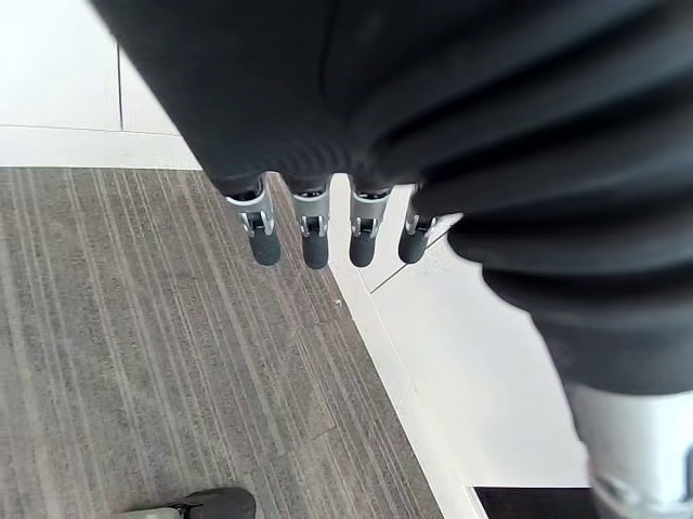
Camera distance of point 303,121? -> That's 7.0 centimetres.
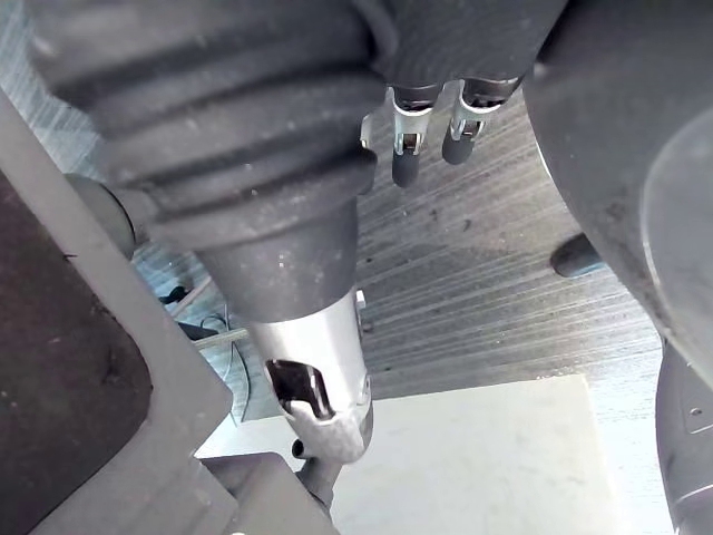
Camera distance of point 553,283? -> That's 67.2 centimetres.
